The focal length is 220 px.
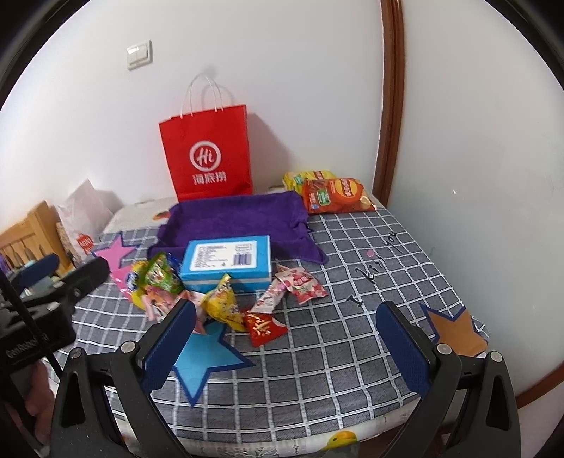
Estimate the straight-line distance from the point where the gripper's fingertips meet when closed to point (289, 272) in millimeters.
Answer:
254

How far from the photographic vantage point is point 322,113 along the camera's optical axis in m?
0.599

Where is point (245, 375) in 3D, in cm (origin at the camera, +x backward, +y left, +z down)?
(-25.2, 5.6, 18.6)

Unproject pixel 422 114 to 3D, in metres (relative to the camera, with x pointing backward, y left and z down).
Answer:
(-0.475, -0.408, -0.375)

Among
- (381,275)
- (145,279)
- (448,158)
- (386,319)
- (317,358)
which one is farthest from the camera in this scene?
(448,158)

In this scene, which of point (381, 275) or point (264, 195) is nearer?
point (381, 275)

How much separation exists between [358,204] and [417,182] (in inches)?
9.51

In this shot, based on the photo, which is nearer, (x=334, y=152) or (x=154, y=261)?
(x=154, y=261)

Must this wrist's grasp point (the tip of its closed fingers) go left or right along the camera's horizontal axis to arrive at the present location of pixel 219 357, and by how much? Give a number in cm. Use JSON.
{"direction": "left", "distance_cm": 9.6}

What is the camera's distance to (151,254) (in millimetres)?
407

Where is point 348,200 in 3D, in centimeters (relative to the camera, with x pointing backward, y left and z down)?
(-55.1, -16.4, -10.2)

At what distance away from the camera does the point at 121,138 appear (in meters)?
0.507

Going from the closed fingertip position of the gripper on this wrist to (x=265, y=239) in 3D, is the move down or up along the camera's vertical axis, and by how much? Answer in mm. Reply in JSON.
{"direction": "up", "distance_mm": 37}

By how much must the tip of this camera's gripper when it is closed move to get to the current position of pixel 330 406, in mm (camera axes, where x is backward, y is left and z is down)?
(-85, -56, 179)

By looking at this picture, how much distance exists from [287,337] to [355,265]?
198 millimetres

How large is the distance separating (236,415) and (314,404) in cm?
10.2

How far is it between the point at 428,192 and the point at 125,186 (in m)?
1.012

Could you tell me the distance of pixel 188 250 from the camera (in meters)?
0.373

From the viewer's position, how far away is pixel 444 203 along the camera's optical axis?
48.2 centimetres

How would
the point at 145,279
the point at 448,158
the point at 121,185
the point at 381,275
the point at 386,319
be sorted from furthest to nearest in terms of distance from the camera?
the point at 121,185 → the point at 448,158 → the point at 381,275 → the point at 145,279 → the point at 386,319

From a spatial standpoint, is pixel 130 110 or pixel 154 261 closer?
pixel 154 261

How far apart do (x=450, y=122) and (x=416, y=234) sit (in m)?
0.380

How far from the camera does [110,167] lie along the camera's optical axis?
55.2 cm

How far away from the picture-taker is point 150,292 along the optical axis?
32.8 centimetres

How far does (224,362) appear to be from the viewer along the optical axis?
0.862ft

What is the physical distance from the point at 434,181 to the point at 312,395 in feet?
2.000

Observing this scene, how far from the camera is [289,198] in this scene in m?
0.566
